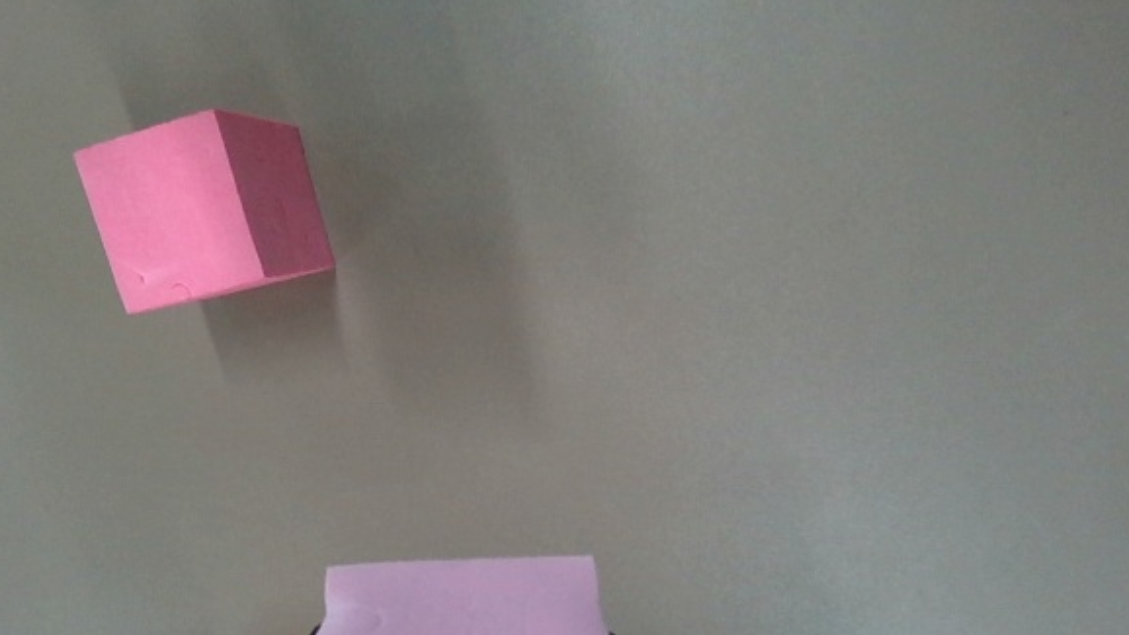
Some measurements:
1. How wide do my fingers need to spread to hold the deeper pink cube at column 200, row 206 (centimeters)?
It measures about 8.2 cm.
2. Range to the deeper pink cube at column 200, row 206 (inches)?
10.3 in.
